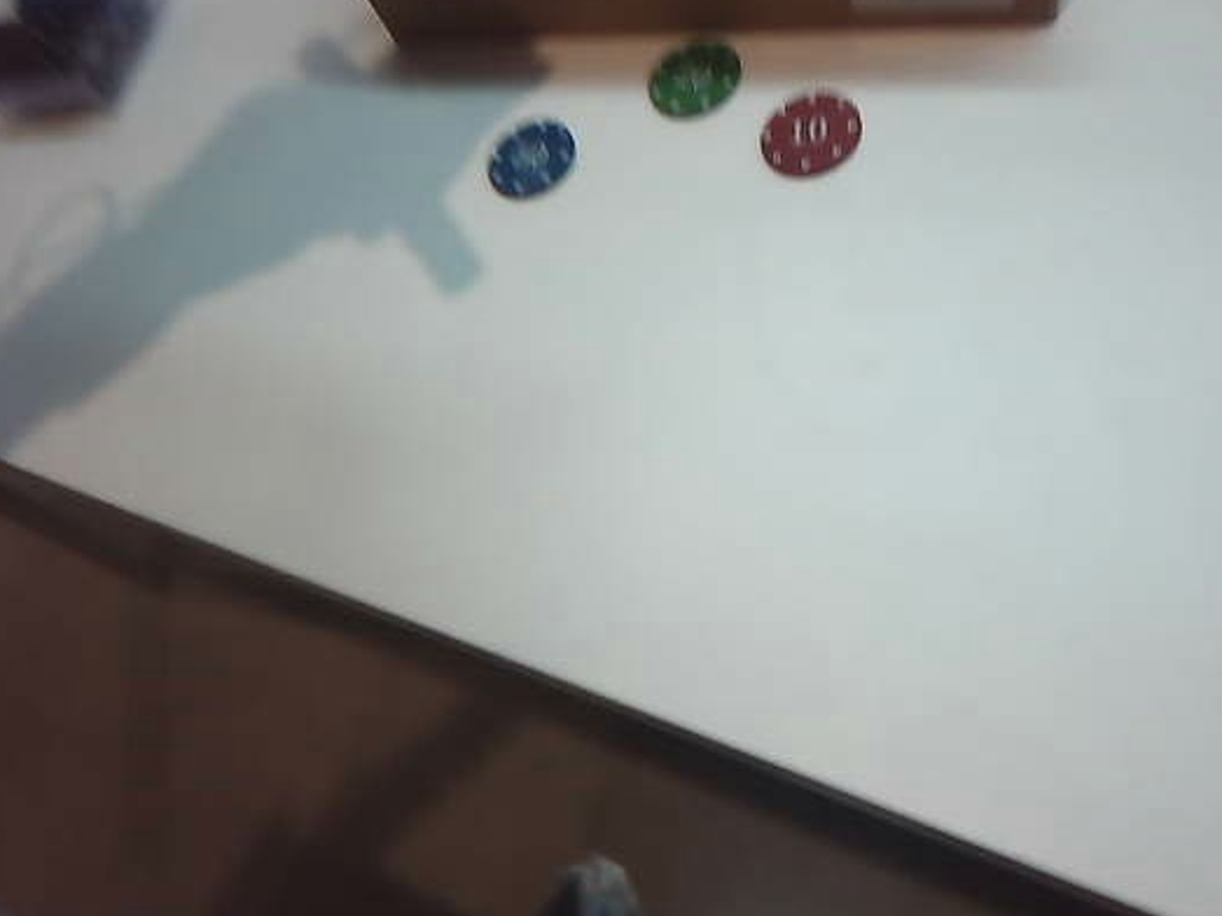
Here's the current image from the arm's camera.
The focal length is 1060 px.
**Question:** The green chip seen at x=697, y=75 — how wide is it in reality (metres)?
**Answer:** 0.038

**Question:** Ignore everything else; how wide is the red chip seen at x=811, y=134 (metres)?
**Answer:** 0.037

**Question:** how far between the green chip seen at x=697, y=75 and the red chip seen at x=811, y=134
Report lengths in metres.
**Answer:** 0.061

